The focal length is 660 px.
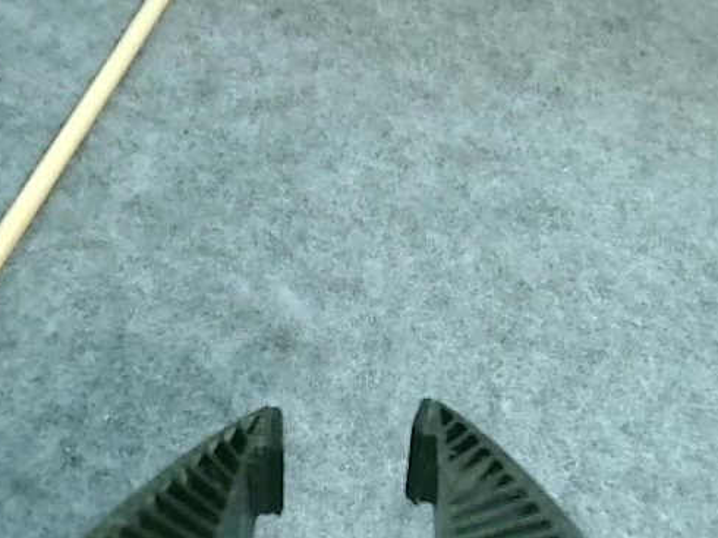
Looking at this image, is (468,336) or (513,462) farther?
(468,336)

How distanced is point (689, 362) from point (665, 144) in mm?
81

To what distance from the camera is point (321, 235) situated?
190 millimetres

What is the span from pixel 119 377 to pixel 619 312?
147 mm

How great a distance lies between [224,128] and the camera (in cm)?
19.5

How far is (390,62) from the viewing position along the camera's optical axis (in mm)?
222

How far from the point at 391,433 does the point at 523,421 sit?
39 mm

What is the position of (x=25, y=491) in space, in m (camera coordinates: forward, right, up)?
(0.144, -0.075, -0.050)

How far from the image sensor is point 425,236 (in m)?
0.20

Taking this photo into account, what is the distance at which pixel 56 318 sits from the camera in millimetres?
161

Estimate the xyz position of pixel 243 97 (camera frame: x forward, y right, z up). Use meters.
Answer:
(0.201, -0.035, 0.052)

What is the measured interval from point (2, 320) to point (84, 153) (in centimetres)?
5.1

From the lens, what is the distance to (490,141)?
0.22 meters

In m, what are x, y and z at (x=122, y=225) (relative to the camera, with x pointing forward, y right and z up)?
(0.175, -0.063, 0.012)

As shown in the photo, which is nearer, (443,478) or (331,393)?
(443,478)

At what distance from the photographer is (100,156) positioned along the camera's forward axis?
0.18 m

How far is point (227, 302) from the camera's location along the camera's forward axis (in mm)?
174

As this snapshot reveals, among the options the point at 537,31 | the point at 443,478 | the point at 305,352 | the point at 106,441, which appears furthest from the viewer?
the point at 537,31

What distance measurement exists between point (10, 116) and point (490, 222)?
0.462 ft

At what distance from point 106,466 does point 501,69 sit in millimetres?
179

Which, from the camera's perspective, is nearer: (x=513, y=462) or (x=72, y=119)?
(x=513, y=462)

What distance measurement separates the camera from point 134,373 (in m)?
0.16

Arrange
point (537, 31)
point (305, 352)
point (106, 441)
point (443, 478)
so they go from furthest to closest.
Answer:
1. point (537, 31)
2. point (305, 352)
3. point (106, 441)
4. point (443, 478)
